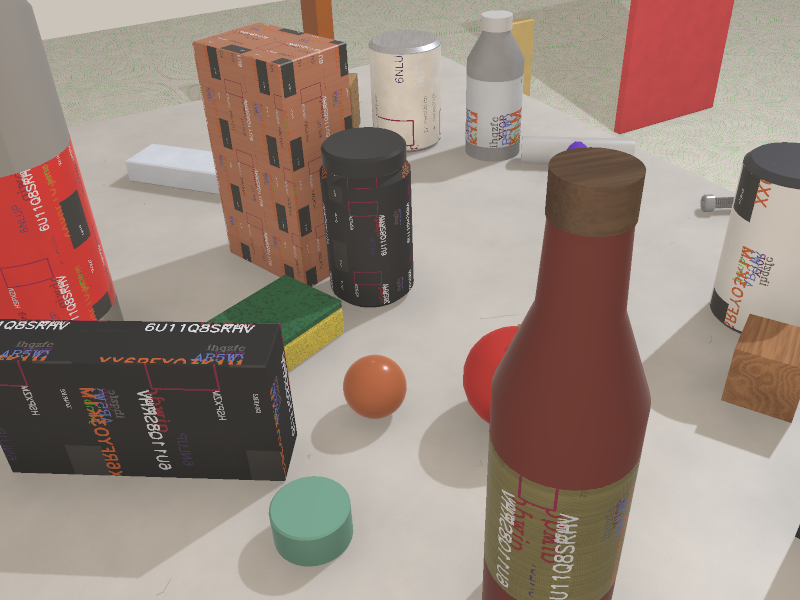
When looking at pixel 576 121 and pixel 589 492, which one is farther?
pixel 576 121

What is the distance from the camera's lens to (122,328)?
0.427 metres

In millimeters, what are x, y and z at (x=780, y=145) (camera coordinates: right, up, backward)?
(253, 103, -512)

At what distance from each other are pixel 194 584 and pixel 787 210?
1.342ft

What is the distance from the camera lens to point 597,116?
318.9 cm

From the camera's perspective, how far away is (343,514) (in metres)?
0.395

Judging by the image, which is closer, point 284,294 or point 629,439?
point 629,439

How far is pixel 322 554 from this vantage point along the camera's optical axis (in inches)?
15.43

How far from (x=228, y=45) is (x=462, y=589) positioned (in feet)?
1.297

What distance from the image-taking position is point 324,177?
0.537m

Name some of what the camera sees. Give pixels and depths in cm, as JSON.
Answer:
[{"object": "jar", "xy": [367, 215], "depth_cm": 53.5}, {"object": "block", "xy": [174, 168], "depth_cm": 75.4}]

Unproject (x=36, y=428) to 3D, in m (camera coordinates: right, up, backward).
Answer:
(-0.205, -0.072, -0.434)

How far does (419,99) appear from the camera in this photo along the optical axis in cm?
78.7

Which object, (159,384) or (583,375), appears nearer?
(583,375)

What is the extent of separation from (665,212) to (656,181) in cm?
6.3

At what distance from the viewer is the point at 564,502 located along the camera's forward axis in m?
0.288

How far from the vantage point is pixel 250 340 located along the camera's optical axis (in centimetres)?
41.4

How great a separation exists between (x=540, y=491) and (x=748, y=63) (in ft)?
12.912
